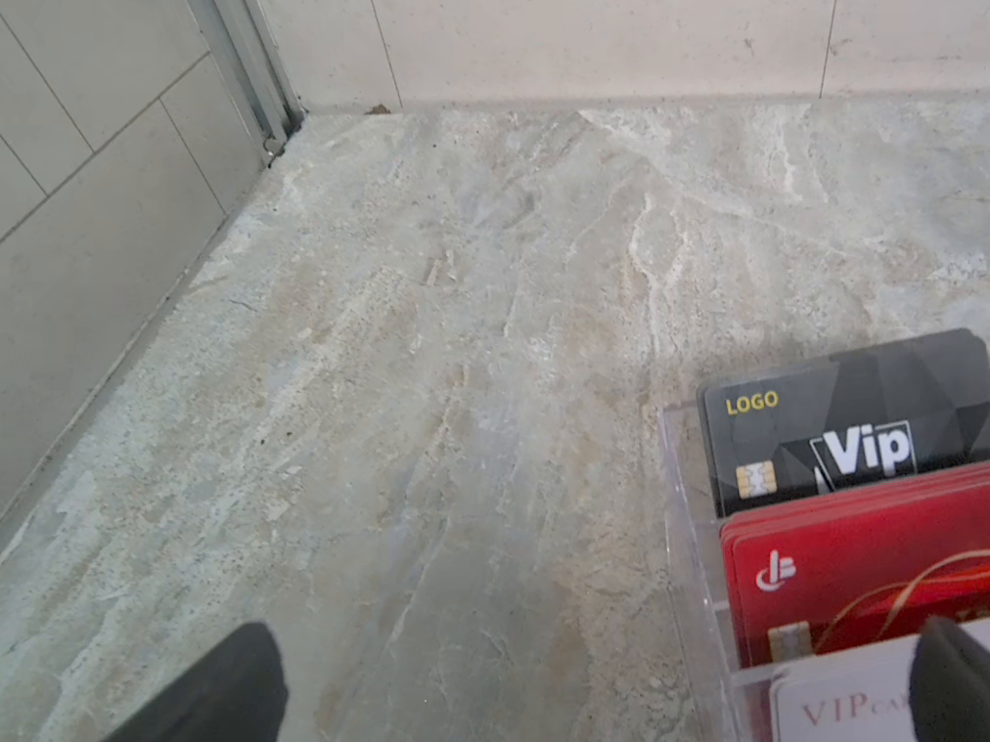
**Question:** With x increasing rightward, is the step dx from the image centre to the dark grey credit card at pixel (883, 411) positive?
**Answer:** yes

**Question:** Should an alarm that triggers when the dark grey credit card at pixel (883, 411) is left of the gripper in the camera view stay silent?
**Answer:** yes

